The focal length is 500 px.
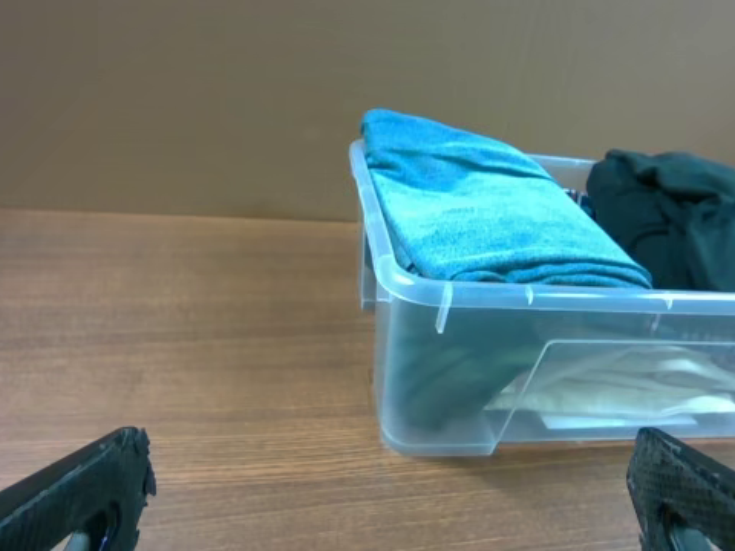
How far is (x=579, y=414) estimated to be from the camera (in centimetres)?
32.3

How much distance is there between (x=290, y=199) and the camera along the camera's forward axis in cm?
60.8

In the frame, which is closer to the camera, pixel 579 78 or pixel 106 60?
pixel 106 60

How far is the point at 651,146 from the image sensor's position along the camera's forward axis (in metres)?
0.633

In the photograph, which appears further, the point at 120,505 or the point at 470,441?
the point at 470,441

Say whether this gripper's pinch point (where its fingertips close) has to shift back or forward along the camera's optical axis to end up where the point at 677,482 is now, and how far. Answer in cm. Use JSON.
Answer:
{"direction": "back", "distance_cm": 1.8}

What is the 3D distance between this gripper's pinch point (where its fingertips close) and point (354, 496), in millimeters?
213

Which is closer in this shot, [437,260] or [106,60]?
[437,260]

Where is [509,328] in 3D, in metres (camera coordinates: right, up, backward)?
(0.075, -0.028, -0.258)

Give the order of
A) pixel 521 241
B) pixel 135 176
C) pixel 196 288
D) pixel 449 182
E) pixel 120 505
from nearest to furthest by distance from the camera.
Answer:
pixel 120 505 < pixel 521 241 < pixel 449 182 < pixel 196 288 < pixel 135 176

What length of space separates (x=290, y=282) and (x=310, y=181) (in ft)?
0.530

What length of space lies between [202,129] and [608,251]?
1.438ft

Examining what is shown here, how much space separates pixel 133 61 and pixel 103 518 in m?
0.536

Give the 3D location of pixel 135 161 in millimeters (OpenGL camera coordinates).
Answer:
(-257, 126, -563)

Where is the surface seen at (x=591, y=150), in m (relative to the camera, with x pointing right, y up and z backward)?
(0.290, 0.161, -0.627)

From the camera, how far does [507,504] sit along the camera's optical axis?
290mm

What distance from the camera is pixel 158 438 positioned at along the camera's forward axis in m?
0.312

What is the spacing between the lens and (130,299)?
441mm

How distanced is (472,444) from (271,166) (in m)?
0.399

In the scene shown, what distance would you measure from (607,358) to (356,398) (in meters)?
0.171

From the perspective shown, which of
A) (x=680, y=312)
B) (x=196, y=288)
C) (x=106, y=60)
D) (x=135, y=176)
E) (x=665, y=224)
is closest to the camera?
(x=680, y=312)

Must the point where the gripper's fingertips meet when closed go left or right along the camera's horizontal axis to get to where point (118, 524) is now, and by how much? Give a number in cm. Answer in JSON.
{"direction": "left", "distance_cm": 4.7}

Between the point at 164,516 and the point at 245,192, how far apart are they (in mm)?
402

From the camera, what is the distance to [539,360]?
0.278 m

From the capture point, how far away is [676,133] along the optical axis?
24.74 inches

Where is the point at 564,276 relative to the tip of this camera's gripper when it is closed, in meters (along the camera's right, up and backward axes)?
(0.110, 0.034, -0.188)

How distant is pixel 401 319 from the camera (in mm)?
256
